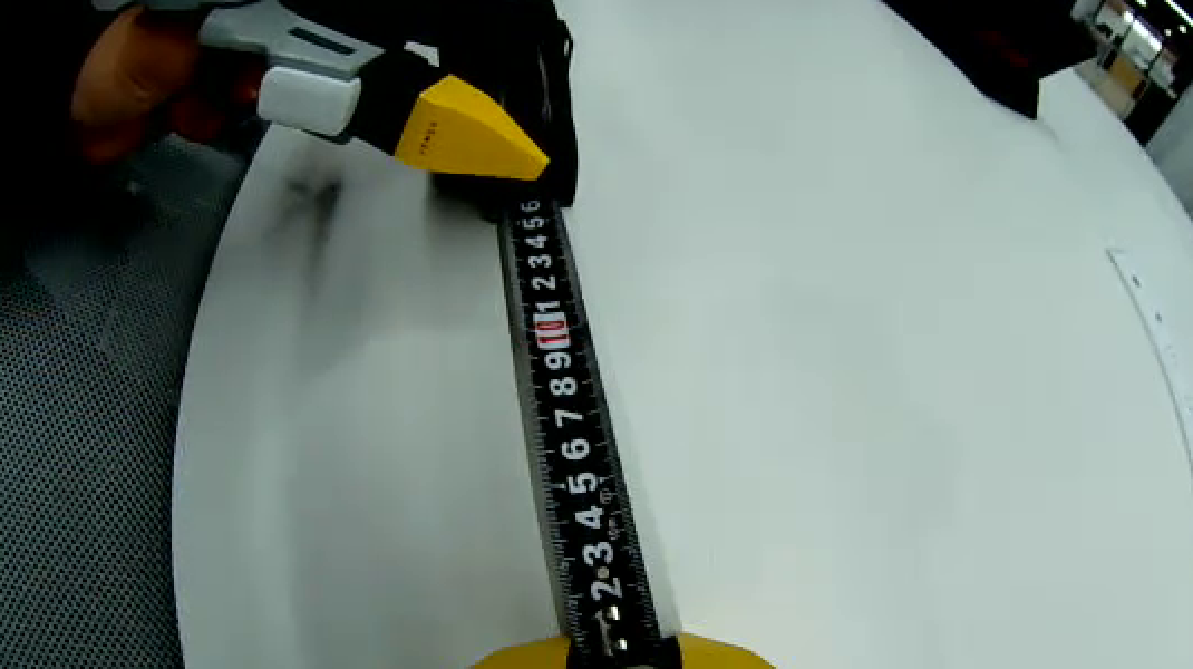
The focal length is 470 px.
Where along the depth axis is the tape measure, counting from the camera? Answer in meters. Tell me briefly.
I'd estimate 0.116 m.
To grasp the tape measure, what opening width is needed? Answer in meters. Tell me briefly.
Just about 0.022 m.
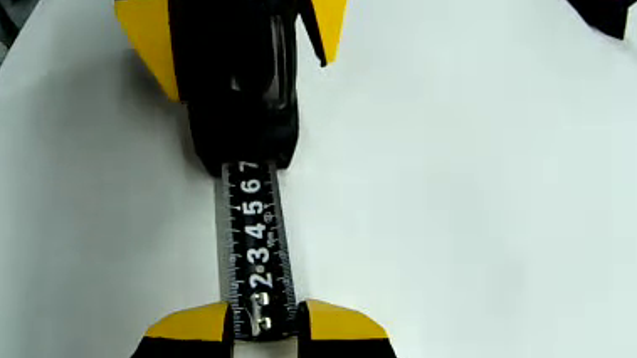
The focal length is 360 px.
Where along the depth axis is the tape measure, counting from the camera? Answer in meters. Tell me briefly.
I'd estimate 0.123 m.
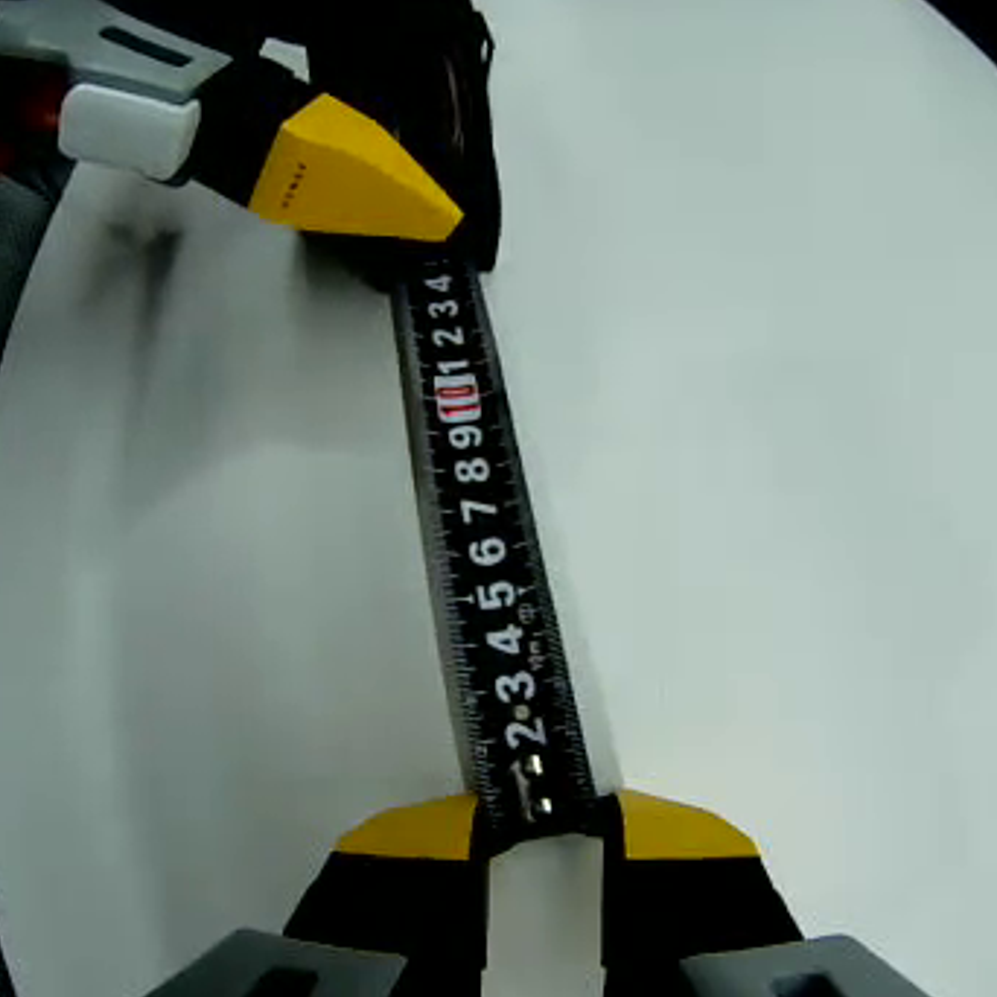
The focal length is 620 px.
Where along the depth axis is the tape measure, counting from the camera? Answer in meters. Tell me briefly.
I'd estimate 0.117 m.
